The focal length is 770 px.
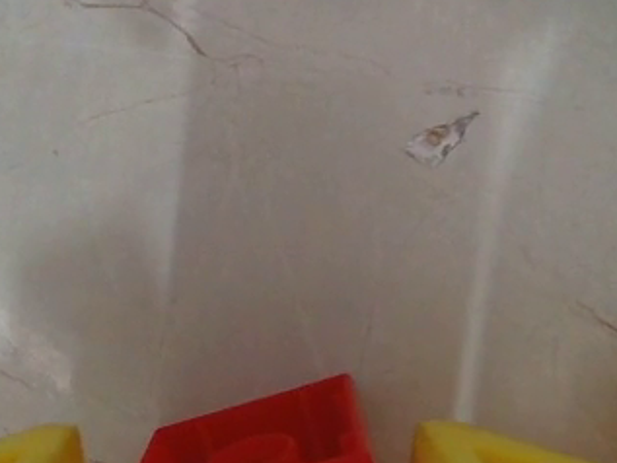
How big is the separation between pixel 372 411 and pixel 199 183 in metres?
0.044

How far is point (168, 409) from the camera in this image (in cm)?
11.9

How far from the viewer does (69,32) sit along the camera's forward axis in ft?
0.370

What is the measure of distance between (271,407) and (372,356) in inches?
0.68

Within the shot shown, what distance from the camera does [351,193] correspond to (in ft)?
0.381

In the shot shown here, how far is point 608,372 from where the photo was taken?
0.120 metres

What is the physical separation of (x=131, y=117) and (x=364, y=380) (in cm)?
5.4

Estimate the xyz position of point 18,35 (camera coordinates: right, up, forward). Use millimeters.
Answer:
(-45, 30, 113)

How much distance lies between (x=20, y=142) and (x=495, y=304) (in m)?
0.076

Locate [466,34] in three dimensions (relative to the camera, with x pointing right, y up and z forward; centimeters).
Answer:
(2.3, 2.9, 11.4)

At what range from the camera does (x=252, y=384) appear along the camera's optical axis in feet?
0.390

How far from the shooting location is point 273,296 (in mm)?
118

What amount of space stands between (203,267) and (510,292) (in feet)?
0.152

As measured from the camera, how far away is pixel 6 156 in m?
0.115

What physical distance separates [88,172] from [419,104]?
5.1 centimetres

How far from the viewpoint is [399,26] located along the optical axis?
0.373 feet

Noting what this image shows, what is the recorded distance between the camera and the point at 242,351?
0.118 metres

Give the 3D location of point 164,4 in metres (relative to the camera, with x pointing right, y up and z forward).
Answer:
(-0.022, 0.034, 0.113)
